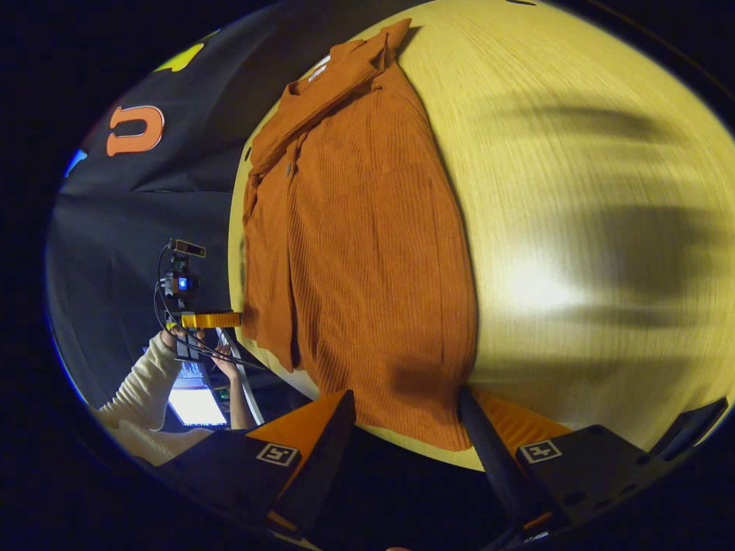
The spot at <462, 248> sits 0.132 metres from the camera.
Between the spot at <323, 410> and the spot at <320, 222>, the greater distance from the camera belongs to the spot at <320, 222>.
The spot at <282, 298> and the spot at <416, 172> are 0.235 metres apart.
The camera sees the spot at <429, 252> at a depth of 0.147 metres.
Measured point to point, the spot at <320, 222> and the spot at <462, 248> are 0.148 metres apart.
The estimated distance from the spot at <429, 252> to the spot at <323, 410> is 0.121 metres.
